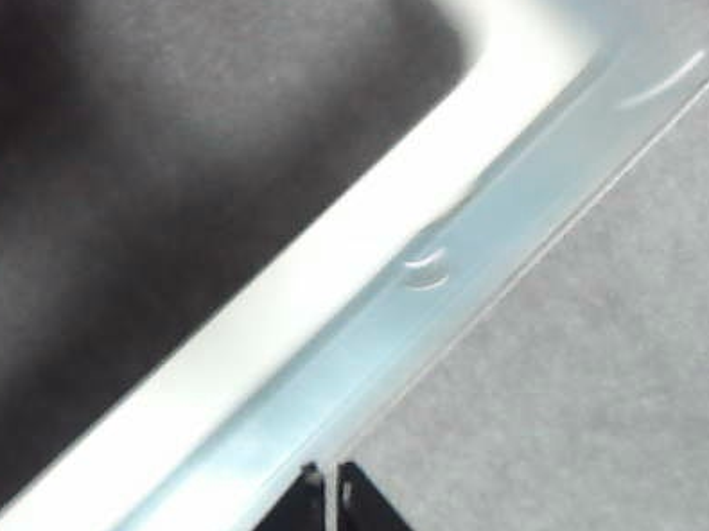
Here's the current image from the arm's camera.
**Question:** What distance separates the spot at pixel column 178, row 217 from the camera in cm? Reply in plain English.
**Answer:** 22.7 centimeters or so.

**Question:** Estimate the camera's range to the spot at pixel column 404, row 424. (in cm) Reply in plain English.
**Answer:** The spot at pixel column 404, row 424 sits about 24.1 centimeters away.

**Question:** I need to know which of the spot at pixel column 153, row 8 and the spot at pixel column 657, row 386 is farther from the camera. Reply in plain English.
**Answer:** Probably the spot at pixel column 657, row 386.

